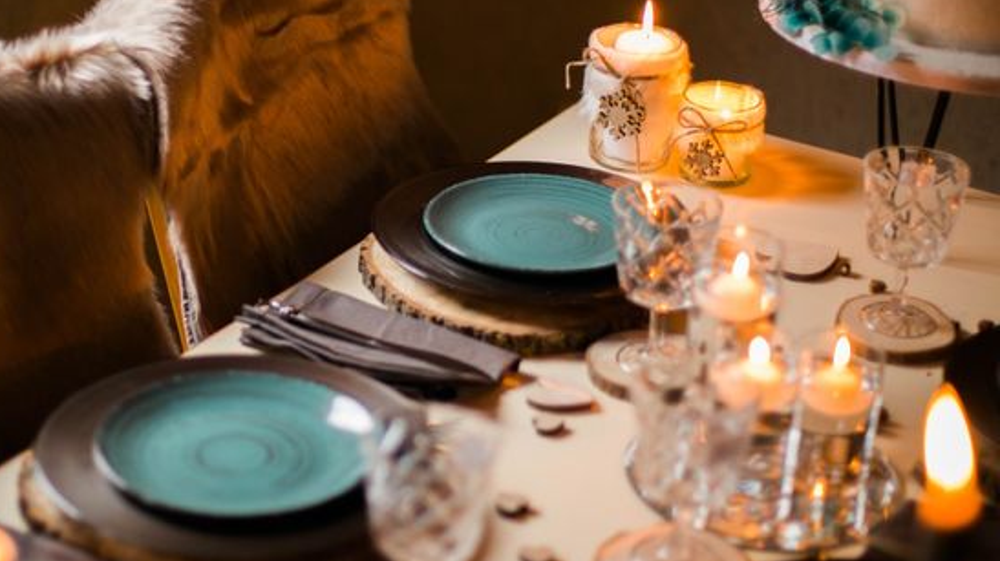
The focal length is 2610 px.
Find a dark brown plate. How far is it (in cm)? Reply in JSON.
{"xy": [194, 536], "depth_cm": 192.9}
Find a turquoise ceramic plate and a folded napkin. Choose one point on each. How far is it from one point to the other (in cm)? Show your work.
Turquoise ceramic plate: pixel (234, 446), depth ≈ 204.8 cm
Folded napkin: pixel (372, 340), depth ≈ 223.6 cm
Gap in the image plane ≈ 12.9 cm
Depth gap = 223.6 − 204.8 = 18.8 cm
Straight-line distance = √(gap in the image plane² + depth gap²) = √(12.9² + 18.8²) = 22.8 cm
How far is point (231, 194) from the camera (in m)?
2.655
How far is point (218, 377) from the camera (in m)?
2.131
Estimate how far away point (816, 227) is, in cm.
254.1
